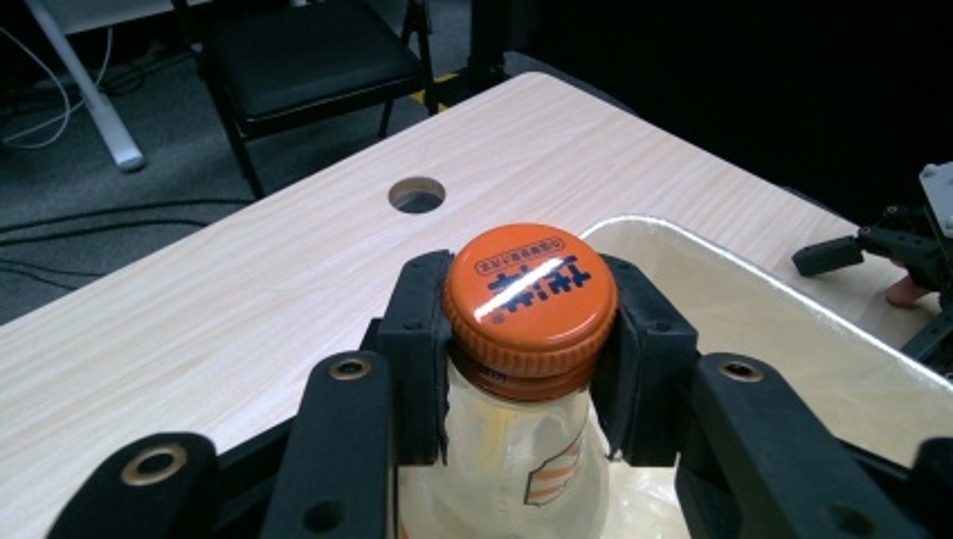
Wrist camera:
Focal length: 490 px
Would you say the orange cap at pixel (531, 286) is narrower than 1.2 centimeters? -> no
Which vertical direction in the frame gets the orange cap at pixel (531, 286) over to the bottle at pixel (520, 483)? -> down
